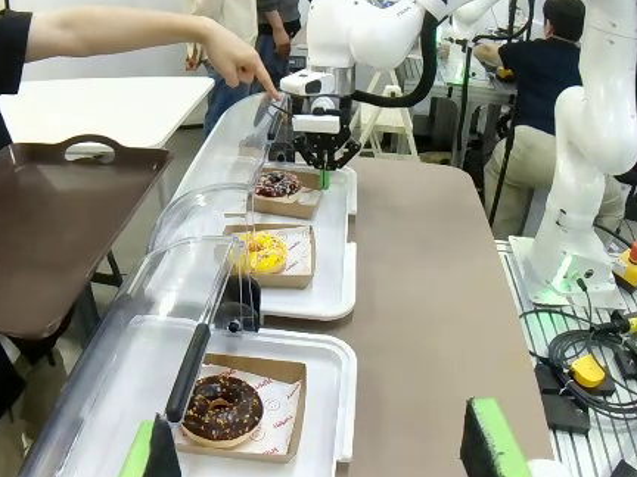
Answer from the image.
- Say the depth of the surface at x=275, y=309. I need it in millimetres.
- 690 mm.
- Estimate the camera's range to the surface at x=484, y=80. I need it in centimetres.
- 222.3 cm.
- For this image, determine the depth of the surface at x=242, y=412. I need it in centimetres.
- 54.7 cm.
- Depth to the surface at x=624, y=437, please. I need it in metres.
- 0.737 m.
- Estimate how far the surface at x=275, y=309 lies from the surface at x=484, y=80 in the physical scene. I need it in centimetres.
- 190.0 cm.
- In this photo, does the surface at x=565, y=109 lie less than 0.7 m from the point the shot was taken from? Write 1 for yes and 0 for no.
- 0
